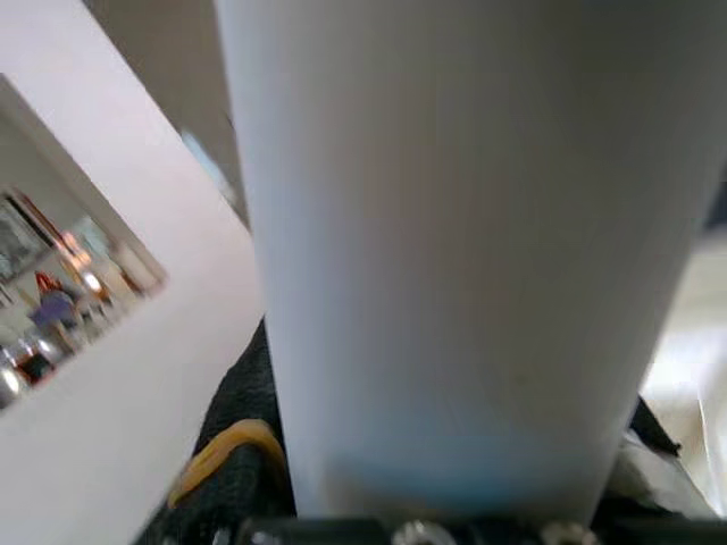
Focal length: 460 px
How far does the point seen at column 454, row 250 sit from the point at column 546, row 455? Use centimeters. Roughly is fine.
3
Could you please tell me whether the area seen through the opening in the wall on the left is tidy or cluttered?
It looks cluttered, with many small items close together.
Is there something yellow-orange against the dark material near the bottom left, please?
Yes, there is.
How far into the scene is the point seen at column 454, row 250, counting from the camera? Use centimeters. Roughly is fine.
5
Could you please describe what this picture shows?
A large, smooth, pale grey-white object fills the middle of a blurry, tilted indoor view, with dark material and a yellow-orange band behind it and a cluttered area visible through an opening on the left.
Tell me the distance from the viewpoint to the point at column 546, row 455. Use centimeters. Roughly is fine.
6
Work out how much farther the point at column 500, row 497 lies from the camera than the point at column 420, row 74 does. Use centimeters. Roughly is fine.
2
